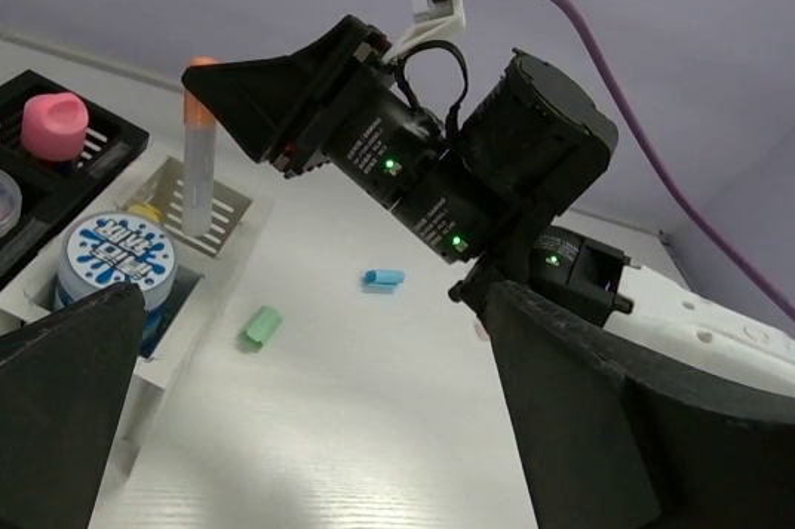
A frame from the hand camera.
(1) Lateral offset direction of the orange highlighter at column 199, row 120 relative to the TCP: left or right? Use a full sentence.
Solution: In this image, the orange highlighter at column 199, row 120 sits on the gripper's left.
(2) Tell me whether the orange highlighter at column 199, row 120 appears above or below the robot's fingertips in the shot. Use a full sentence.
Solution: In the shot, the orange highlighter at column 199, row 120 is above the robot's fingertips.
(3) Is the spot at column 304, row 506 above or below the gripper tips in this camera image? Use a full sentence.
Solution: The spot at column 304, row 506 appears below the gripper tips in the camera image.
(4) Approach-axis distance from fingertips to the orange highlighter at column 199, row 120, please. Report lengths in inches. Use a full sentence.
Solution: Moving straight along its axis, the tool tip reaches the level of the orange highlighter at column 199, row 120 after 8.2 inches.
